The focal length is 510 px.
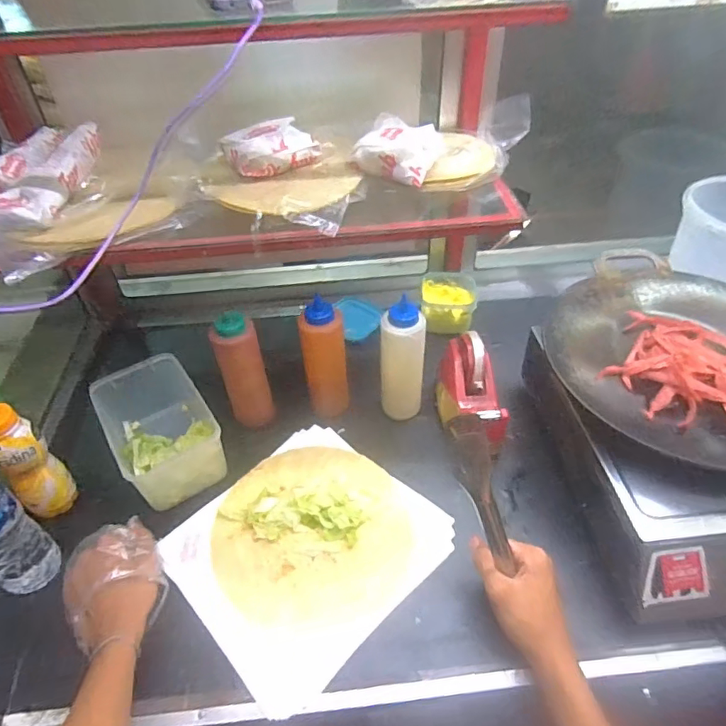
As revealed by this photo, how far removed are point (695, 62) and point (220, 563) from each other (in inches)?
57.73

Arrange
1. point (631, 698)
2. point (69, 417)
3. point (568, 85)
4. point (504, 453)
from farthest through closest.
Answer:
1. point (568, 85)
2. point (69, 417)
3. point (504, 453)
4. point (631, 698)

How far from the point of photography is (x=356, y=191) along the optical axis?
646mm

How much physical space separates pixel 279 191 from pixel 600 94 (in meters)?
1.19

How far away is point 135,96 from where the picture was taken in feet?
2.60

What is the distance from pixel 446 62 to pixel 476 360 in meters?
0.44

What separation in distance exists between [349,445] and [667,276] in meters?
0.52

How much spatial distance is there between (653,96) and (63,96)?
1339 mm

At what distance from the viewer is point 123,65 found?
76.9cm

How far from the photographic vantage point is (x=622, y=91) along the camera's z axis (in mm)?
1353

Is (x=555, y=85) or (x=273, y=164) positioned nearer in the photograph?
(x=273, y=164)

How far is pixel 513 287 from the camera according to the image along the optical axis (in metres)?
0.97

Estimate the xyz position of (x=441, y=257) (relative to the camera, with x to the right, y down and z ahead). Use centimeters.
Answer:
(14.9, -20.1, 97.2)

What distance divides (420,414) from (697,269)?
53.7 centimetres

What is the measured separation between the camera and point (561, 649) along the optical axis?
0.48 meters

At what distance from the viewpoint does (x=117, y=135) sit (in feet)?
2.63

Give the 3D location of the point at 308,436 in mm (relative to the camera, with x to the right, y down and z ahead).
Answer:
(-81, 110, 764)

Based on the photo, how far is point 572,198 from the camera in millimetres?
1596

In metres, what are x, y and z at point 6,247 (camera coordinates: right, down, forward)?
(-0.425, -0.137, 0.607)

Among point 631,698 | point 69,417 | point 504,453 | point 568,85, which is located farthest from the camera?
point 568,85

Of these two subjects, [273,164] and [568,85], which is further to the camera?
[568,85]

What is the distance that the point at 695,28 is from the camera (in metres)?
1.17
